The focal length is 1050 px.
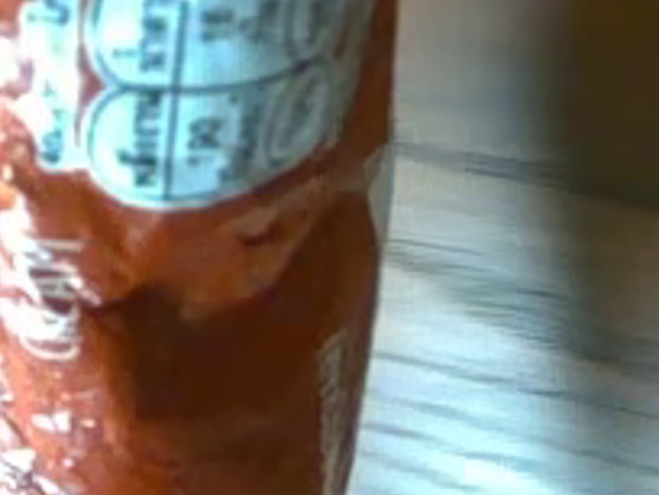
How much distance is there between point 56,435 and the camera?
6.0 centimetres

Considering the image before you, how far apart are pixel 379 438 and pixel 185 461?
0.100 meters

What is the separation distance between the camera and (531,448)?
0.148 meters

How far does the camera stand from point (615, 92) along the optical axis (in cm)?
12.8

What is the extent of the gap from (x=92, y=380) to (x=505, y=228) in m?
0.088

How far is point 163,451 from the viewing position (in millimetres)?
61

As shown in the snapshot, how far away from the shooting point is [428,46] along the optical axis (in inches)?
5.37

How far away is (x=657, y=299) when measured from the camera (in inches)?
5.23

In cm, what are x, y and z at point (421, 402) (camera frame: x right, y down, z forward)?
(1.2, 2.2, 15.4)

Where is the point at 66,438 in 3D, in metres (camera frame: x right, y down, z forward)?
(-0.016, 0.011, 0.061)

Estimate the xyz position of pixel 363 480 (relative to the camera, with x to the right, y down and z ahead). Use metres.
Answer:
(0.005, 0.036, 0.164)

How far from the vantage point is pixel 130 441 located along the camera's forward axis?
6.1 cm

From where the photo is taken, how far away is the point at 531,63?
131mm

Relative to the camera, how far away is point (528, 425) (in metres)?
0.146
